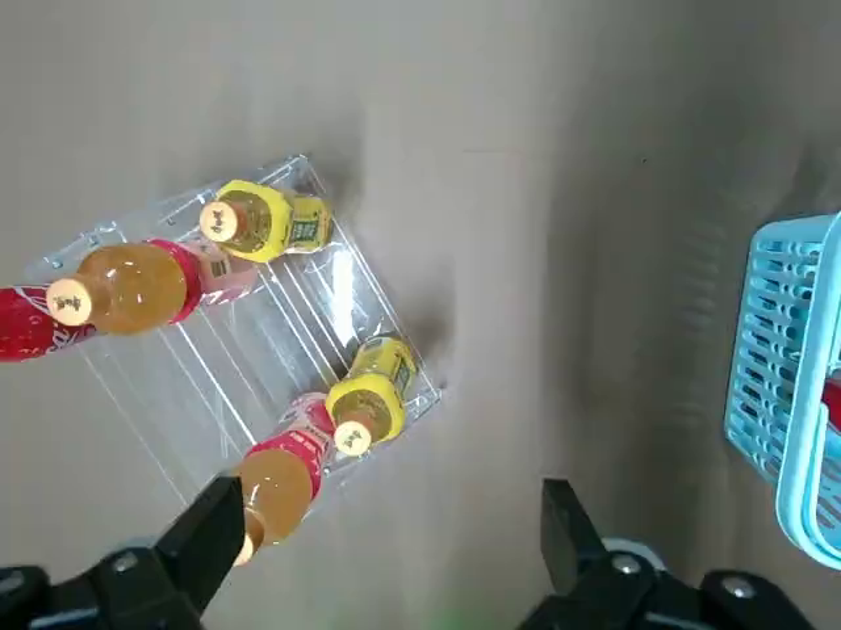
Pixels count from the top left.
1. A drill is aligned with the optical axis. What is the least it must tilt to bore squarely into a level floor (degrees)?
11
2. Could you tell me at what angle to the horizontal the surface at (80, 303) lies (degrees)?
5
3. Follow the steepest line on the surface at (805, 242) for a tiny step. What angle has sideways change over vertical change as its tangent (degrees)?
7
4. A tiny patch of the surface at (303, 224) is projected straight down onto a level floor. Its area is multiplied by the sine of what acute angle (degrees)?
1
